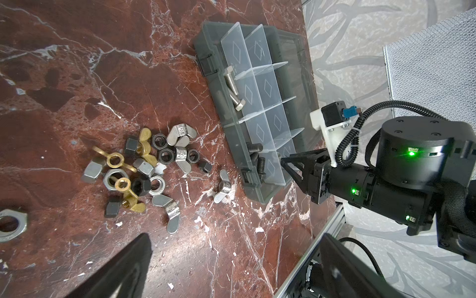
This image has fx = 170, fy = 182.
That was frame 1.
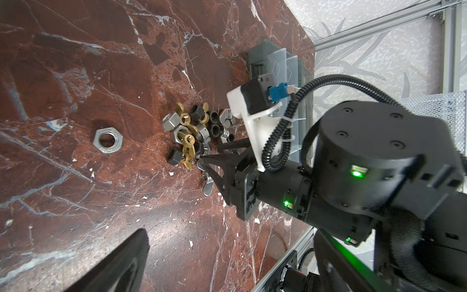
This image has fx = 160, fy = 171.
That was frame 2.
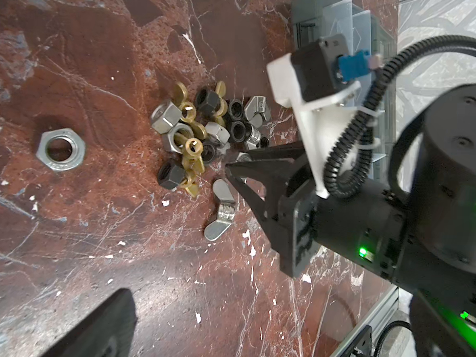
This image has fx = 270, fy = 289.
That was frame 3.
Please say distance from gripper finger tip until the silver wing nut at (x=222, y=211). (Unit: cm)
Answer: About 17.6 centimeters straight-line.
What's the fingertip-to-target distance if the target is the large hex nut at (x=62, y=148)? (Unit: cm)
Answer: Distance is 16.8 centimeters.
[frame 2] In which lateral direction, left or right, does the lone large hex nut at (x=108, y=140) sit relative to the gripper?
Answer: It's left for the lone large hex nut at (x=108, y=140).
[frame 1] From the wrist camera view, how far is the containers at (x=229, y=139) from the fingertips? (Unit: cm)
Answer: Approximately 22.3 centimeters.
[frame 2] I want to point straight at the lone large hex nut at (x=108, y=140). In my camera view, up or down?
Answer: It's up.
